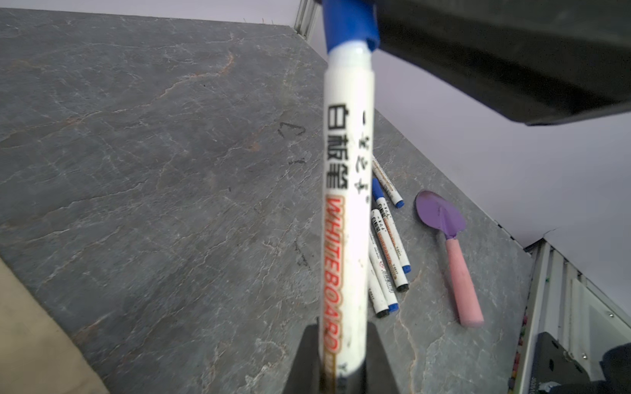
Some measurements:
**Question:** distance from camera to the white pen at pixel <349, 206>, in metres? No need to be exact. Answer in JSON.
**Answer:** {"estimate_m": 0.06}

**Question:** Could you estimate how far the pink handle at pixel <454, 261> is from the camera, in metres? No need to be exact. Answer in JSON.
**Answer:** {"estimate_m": 0.32}

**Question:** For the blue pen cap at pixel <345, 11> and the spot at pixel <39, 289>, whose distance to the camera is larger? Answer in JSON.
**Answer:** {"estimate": "spot at pixel <39, 289>"}

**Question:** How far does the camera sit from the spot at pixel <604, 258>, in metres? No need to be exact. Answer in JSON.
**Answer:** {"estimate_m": 0.43}

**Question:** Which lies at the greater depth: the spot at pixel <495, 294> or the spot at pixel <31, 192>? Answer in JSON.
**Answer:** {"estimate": "spot at pixel <495, 294>"}

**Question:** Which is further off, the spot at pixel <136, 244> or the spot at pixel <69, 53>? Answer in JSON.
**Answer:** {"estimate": "spot at pixel <69, 53>"}

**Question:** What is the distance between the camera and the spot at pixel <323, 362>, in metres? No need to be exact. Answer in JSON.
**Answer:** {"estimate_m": 0.07}

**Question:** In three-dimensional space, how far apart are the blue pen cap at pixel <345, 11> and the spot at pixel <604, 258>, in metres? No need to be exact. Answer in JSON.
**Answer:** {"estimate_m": 0.65}

